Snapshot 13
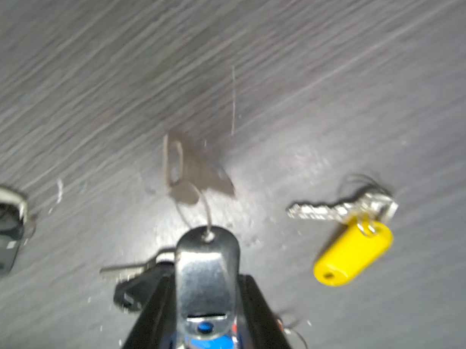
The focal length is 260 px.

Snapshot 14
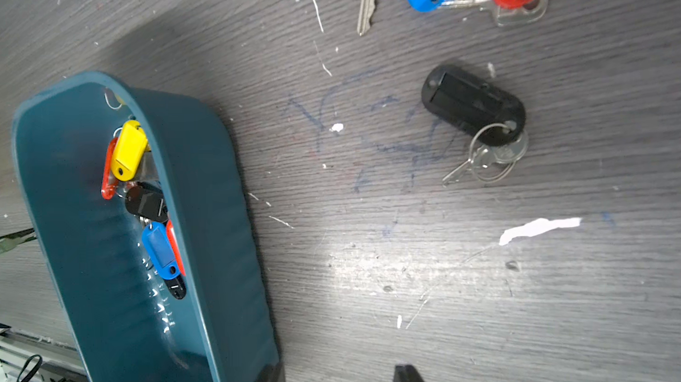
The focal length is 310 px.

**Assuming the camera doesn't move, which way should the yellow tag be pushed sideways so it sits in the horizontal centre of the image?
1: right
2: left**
1

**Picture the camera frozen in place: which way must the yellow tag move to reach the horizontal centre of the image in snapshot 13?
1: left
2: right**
1

